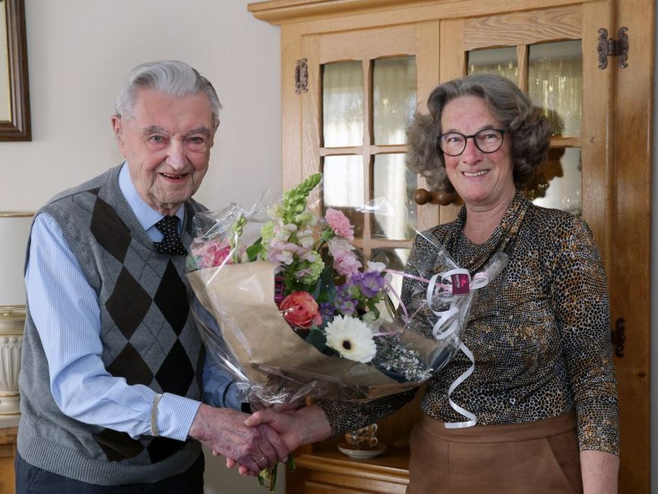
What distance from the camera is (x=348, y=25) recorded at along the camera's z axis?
2656 mm

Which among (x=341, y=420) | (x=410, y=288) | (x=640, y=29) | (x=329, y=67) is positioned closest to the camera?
(x=410, y=288)

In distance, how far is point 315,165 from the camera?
2.77 m

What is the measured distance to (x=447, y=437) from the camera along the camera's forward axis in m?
1.73

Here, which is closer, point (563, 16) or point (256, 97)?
point (563, 16)

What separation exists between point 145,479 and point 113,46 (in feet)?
5.86

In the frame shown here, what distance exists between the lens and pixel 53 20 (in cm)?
278

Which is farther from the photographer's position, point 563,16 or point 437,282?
point 563,16

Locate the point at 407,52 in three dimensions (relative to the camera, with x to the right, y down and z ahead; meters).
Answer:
(0.27, -0.67, 2.57)

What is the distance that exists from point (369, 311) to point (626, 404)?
1.27 metres

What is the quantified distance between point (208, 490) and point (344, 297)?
1.77 metres

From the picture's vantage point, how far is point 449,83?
1855mm

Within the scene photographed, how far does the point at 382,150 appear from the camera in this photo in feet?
8.70

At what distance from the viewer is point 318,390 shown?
59.5 inches

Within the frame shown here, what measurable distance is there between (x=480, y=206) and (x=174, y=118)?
2.48ft

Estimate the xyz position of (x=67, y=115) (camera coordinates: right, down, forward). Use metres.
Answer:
(-0.99, -0.50, 2.80)

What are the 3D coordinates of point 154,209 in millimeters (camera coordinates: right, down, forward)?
(-392, -84, 1669)

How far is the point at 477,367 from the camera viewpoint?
1.70 meters

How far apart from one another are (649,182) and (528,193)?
0.36m

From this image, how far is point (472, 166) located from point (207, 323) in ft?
2.42

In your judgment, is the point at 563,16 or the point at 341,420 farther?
the point at 563,16

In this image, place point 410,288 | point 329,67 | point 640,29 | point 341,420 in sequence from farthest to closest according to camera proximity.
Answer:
point 329,67 → point 640,29 → point 341,420 → point 410,288

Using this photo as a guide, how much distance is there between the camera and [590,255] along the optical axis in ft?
5.51
